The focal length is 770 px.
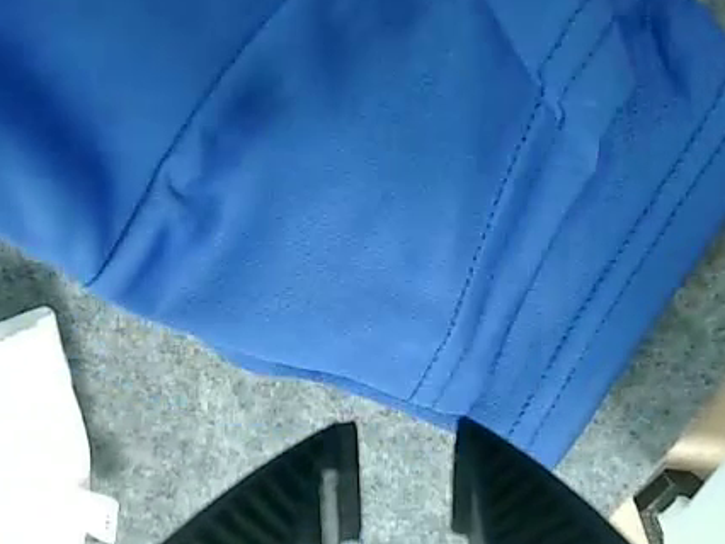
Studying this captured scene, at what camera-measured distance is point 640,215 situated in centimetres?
18.0

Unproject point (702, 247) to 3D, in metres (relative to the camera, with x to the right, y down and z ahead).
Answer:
(0.082, -0.006, 0.183)

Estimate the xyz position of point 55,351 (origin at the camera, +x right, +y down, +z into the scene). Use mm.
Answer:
(-72, 19, 184)

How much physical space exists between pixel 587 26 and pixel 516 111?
0.074 ft

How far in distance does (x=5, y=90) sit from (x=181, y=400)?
3.36 inches

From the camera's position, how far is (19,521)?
0.625ft

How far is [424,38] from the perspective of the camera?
16.7 centimetres

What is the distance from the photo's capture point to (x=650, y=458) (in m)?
0.204

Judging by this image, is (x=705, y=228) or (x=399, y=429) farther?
(x=399, y=429)

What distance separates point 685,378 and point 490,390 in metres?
0.053

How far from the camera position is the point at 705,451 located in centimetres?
21.1

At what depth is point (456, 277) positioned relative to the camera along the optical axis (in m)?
0.183

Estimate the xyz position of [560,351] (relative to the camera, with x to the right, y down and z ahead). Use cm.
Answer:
(4.9, 2.0, 18.7)

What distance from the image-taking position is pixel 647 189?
0.179m

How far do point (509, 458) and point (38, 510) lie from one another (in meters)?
0.129

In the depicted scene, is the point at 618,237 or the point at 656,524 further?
the point at 656,524

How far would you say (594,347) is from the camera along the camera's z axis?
18.7cm

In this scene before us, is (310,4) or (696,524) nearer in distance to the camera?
(310,4)

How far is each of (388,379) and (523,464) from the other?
0.069 metres

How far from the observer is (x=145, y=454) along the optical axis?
0.211 metres
